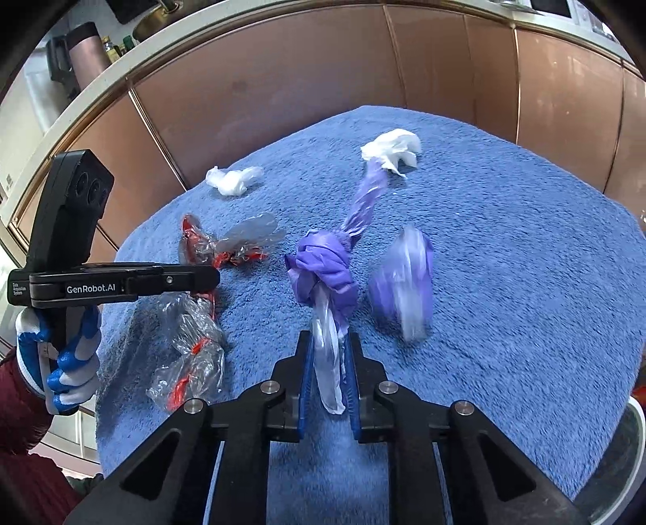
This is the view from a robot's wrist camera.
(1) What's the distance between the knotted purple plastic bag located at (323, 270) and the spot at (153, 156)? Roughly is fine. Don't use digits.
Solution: fifty-one centimetres
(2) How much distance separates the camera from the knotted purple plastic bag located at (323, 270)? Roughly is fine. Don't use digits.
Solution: eleven centimetres
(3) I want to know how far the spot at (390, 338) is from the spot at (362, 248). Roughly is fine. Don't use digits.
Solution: eight centimetres
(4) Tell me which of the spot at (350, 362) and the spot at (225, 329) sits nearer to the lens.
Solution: the spot at (350, 362)
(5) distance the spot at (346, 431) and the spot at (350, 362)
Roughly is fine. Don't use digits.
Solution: five centimetres
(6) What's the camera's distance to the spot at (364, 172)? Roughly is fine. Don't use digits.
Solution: twenty-six centimetres
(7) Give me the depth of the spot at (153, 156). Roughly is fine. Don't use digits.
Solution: thirty-eight centimetres
